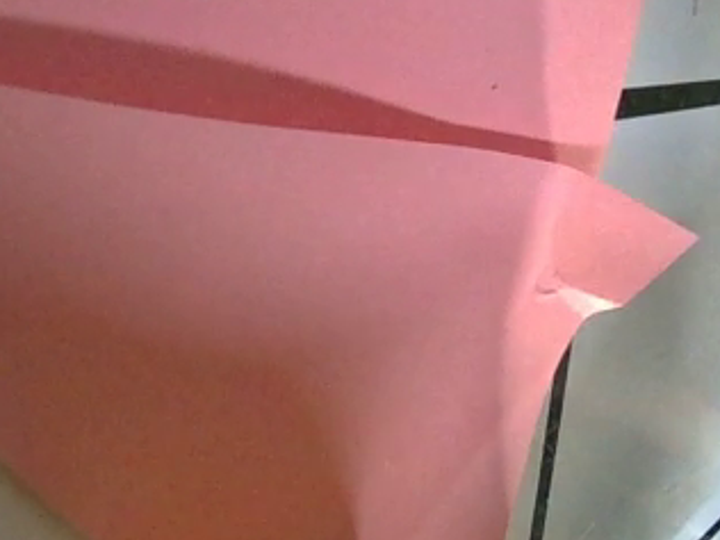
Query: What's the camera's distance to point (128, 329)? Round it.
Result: It's 0.07 m away.
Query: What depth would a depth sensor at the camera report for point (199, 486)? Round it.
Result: The camera is 0.08 m from point (199, 486).
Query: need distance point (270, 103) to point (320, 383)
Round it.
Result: I get 0.03 m.
